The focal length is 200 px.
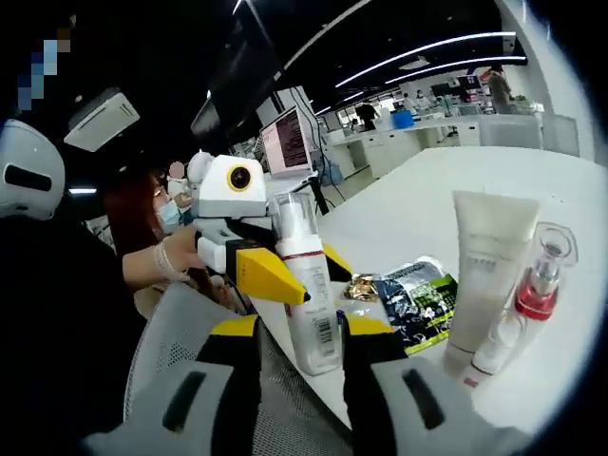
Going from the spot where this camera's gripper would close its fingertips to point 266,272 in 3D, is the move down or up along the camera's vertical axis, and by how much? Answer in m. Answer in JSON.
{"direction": "up", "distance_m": 0.031}

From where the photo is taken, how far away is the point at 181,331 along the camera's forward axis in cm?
18.6

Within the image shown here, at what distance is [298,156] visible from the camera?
25.47 inches

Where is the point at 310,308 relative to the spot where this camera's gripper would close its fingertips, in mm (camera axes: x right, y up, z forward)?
(-7, 9, -19)

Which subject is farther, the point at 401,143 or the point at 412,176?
the point at 401,143

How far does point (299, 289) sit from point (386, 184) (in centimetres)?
69.1

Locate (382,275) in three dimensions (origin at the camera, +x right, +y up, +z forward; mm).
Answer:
(136, -80, 315)

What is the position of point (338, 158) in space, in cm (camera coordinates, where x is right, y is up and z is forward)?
(67.5, 130.4, 353.6)

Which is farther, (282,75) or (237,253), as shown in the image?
(282,75)

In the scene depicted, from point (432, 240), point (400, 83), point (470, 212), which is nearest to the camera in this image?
point (470, 212)

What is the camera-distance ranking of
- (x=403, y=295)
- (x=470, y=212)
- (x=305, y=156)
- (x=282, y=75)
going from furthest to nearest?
(x=305, y=156) > (x=282, y=75) > (x=403, y=295) > (x=470, y=212)

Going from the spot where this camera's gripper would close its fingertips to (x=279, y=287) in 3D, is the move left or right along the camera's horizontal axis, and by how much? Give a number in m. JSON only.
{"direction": "left", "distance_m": 0.023}

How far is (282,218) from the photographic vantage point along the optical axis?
11.2 cm

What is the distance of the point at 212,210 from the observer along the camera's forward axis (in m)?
0.18

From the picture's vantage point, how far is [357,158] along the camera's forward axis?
366.8 cm

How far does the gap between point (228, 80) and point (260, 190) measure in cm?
68.9

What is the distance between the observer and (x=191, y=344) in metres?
0.18

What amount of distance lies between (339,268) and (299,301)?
0.05 m

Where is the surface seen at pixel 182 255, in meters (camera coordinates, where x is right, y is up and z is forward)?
(-0.150, -0.034, 0.218)

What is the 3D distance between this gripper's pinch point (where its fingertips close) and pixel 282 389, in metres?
0.17

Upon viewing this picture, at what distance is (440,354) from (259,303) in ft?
1.09

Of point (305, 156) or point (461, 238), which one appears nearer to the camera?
point (461, 238)

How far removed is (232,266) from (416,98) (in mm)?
6174

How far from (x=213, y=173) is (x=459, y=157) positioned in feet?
3.07

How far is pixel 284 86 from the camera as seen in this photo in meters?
3.58

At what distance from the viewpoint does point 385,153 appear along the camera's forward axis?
2637 mm

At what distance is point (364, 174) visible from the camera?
11.631 feet
